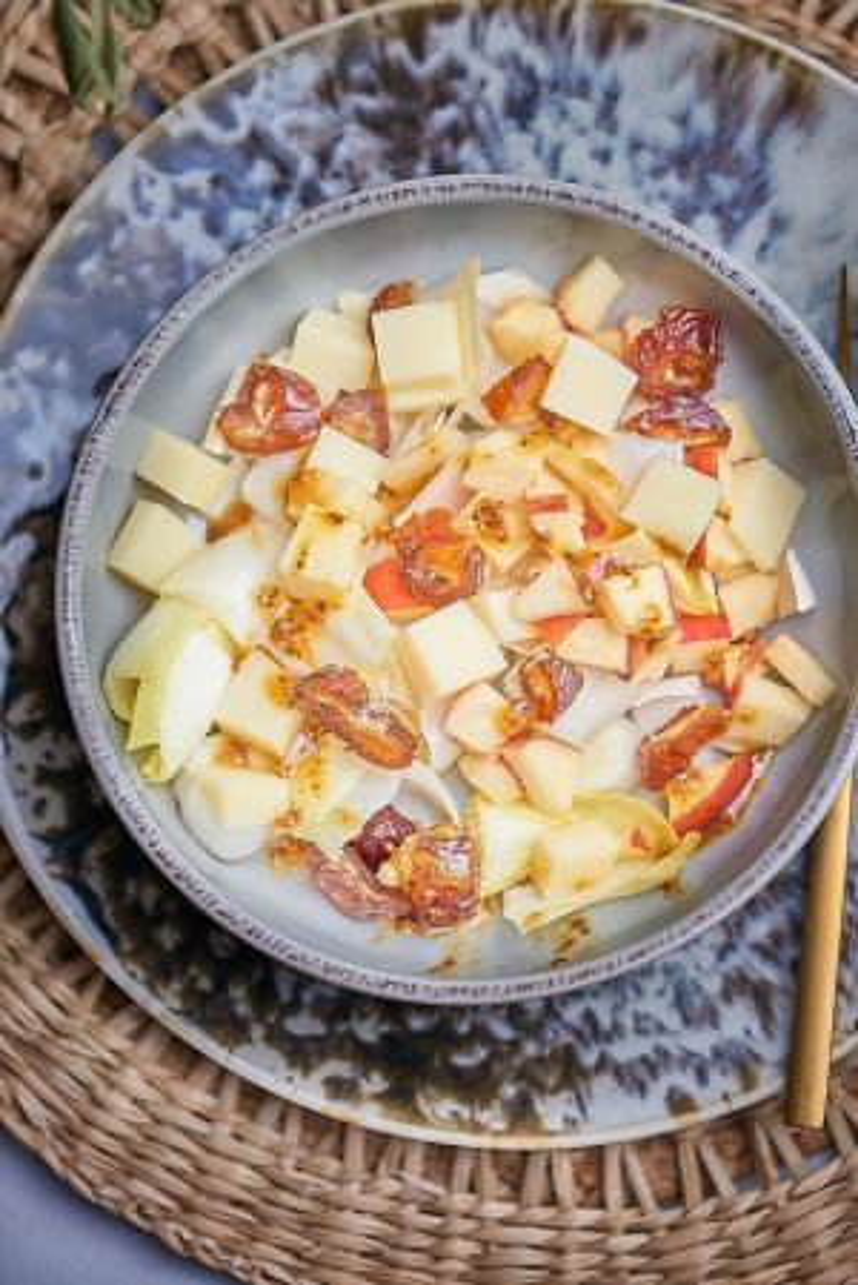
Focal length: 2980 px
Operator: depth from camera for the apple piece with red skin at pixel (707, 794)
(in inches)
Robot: Estimated at 24.3 inches.
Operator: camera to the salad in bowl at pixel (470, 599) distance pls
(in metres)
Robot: Its depth is about 0.613 metres.
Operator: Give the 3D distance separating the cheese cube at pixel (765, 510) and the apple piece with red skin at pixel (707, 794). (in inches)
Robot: Roughly 2.4 inches in a straight line.
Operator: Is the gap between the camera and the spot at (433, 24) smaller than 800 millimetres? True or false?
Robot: true
